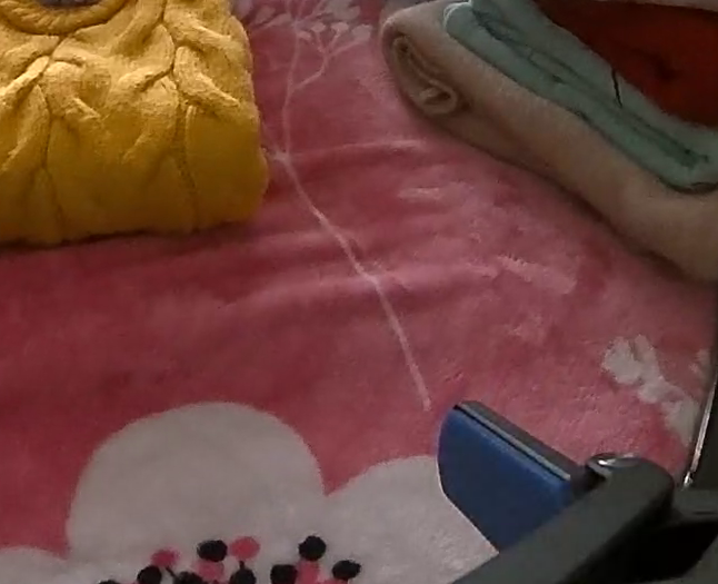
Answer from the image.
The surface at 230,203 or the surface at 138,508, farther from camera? The surface at 230,203.
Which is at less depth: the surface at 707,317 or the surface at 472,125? The surface at 707,317.
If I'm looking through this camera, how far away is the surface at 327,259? 37.8cm.
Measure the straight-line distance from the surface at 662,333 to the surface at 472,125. 15.7cm.
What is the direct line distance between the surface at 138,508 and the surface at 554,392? 17.4cm.
